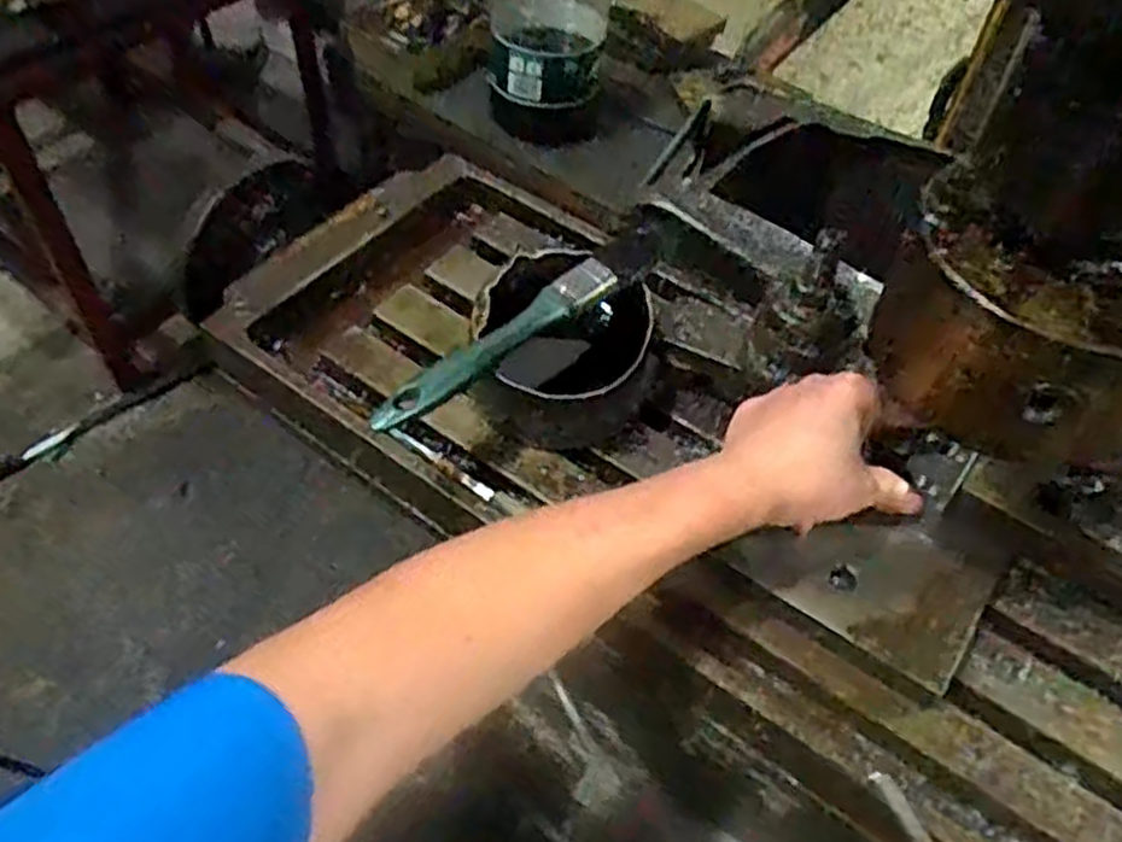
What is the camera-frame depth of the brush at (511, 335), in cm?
49.0
